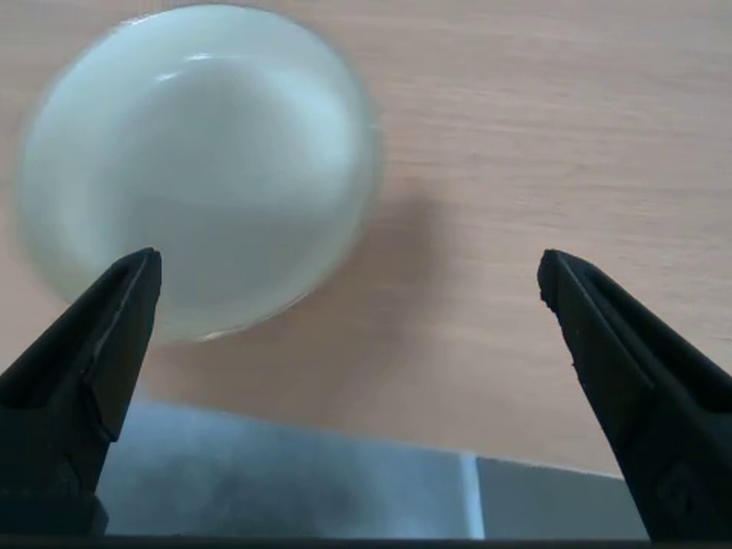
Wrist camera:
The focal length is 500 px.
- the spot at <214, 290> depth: 17.5 cm.
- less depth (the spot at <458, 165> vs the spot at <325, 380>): The spot at <325, 380>.
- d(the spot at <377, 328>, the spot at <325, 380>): 2.5 cm.
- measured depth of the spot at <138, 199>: 18.5 cm.
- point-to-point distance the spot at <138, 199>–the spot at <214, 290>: 4.9 cm.
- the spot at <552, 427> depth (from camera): 16.9 cm.
